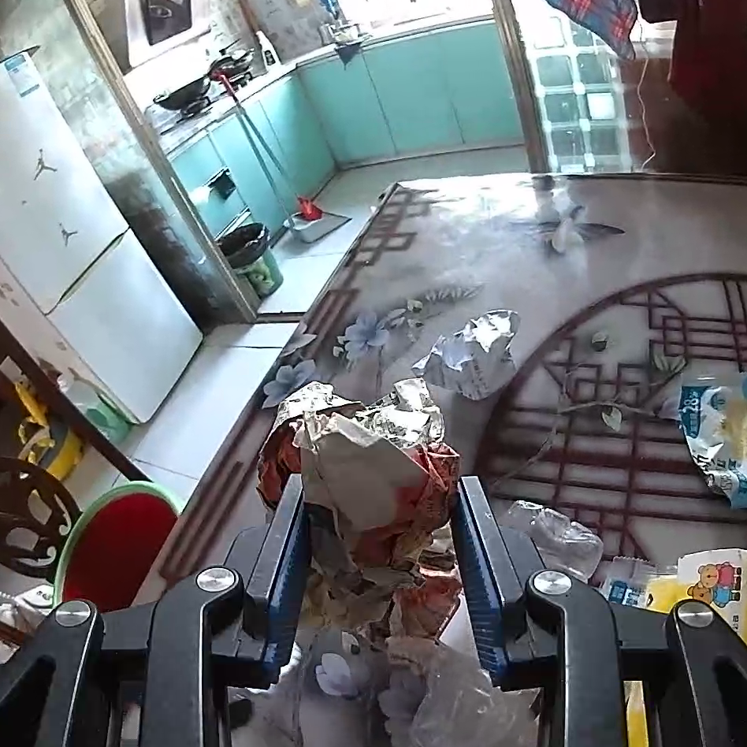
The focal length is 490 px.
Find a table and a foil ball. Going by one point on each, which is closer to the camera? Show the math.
Table: pixel (614, 242), depth ≈ 45.4 cm
Foil ball: pixel (476, 352), depth ≈ 35.1 cm
Comparison: 35.1 < 45.4
Answer: foil ball
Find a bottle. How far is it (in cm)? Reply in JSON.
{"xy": [456, 722], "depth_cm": 20.8}
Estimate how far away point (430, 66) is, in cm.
219.3
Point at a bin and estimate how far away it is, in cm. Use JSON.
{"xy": [117, 541], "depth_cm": 56.9}
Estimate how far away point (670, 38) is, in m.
0.676
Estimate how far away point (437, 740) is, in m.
0.204
